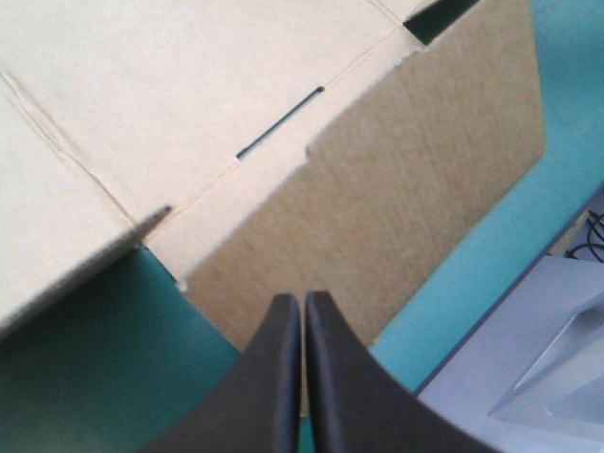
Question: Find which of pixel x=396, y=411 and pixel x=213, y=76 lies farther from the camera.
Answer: Pixel x=213, y=76.

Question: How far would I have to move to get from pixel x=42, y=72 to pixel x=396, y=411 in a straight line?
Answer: 234 millimetres.

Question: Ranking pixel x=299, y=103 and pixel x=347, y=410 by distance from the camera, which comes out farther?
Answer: Pixel x=299, y=103.

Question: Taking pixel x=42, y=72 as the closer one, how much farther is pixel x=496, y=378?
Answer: 232 millimetres.

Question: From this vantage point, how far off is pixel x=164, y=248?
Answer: 217 millimetres.

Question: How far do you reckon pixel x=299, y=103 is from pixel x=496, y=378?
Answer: 354 millimetres.

